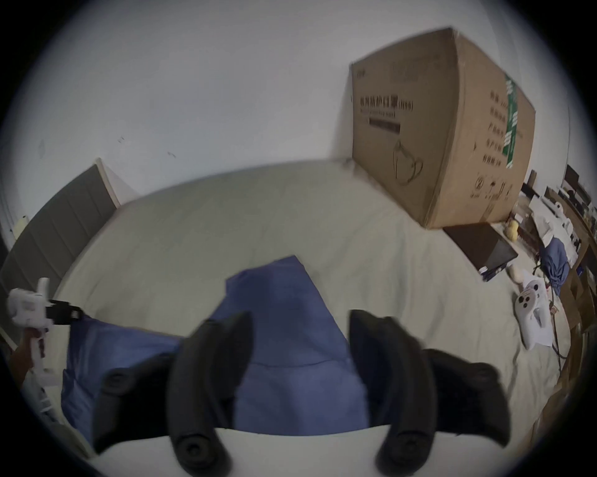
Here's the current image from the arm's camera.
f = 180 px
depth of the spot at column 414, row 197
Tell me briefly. Somewhere near 0.391 m.
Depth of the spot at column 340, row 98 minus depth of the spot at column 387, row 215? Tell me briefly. Depth difference is 0.218 m.
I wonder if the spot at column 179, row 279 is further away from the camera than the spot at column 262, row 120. no
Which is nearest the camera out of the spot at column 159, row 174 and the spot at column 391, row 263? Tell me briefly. The spot at column 391, row 263, it seems.
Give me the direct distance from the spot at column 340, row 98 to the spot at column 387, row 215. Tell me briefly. Around 0.624 m, point to point.
